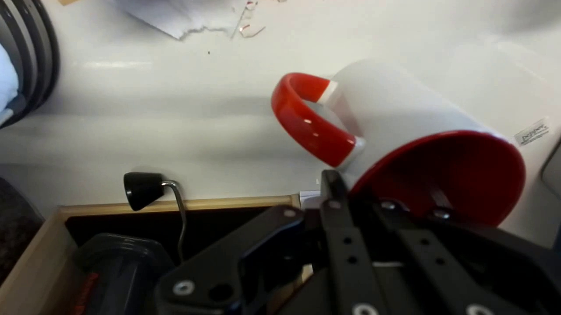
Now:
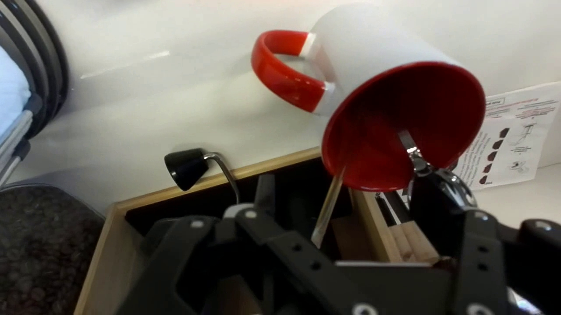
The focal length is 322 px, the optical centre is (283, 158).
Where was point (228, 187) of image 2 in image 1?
[177, 216]
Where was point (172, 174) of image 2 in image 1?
[128, 192]
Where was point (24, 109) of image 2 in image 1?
[6, 108]
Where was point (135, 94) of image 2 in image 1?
[114, 113]
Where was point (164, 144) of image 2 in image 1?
[127, 163]
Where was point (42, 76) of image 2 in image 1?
[32, 78]
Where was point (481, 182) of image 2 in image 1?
hidden
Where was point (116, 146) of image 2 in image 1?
[80, 153]
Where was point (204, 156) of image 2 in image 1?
[162, 182]
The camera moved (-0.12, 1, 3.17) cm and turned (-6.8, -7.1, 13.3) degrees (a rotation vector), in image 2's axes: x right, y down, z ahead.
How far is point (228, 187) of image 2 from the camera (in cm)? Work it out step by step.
In image 1: (177, 216)
Lens distortion: small
Corrected for the turn = (177, 216) rotated by (6.8, 7.1, -13.3) degrees = (232, 194)
Disparity in y = 194 - 187 = 7 px, too small to triangulate
Depth ≈ 32.8 cm
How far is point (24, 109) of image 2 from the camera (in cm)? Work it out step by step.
In image 1: (6, 108)
Lens distortion: small
Corrected for the turn = (6, 108) rotated by (6.8, 7.1, -13.3) degrees = (58, 131)
Disparity in x = 58 - 24 = 34 px
Pixels from centre = 58 - 283 = -225 px
Depth = (focal length · move right - pixels from centre · move ahead) / disparity = (322 · (-0.12) - (-225) · 3.17) / 34 = (-38.64 - (-713.25)) / 34 = 674.61 / 34 = 19.8 cm
